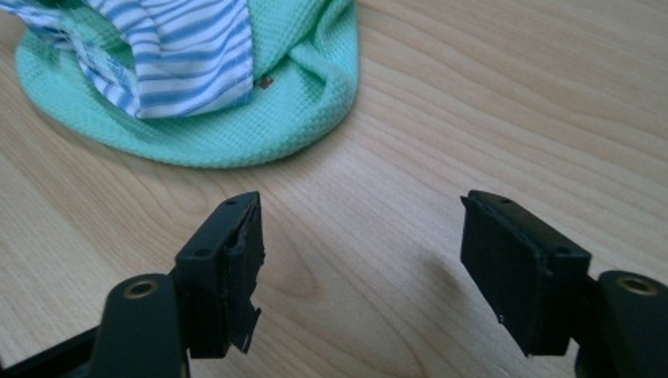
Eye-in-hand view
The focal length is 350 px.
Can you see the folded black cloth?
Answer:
No.
